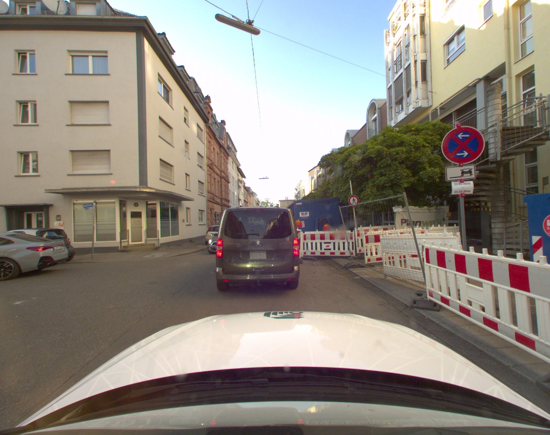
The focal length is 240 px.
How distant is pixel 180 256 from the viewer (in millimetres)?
12315

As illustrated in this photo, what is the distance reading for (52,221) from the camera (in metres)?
13.5

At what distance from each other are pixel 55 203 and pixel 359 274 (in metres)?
16.0

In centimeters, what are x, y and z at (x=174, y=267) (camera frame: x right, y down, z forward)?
(-351, 175, 856)

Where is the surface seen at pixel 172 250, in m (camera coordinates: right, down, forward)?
(-6.00, 1.94, 14.32)

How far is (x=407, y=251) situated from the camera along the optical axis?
5.32 metres

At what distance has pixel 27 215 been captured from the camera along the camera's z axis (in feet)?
45.9

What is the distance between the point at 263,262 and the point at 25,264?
7.76 meters

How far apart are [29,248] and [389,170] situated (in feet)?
39.2

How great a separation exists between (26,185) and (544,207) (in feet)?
66.0

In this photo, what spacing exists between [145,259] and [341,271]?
906 centimetres

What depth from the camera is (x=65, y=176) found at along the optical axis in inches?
533

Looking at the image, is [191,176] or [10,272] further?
[191,176]

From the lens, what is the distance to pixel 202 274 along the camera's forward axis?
722 cm

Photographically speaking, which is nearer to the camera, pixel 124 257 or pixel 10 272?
pixel 10 272

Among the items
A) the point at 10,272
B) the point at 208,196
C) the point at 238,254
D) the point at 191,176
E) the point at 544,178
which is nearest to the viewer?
the point at 238,254

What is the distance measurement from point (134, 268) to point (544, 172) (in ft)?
49.5

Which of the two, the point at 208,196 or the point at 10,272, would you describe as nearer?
the point at 10,272

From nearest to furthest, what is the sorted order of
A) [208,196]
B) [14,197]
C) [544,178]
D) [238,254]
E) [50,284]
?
[238,254] < [50,284] < [544,178] < [14,197] < [208,196]

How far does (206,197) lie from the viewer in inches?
1018

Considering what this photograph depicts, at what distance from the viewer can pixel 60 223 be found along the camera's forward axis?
44.2ft

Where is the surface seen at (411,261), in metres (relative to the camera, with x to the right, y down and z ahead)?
(2.96, 0.95, 5.18)

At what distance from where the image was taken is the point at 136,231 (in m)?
14.8
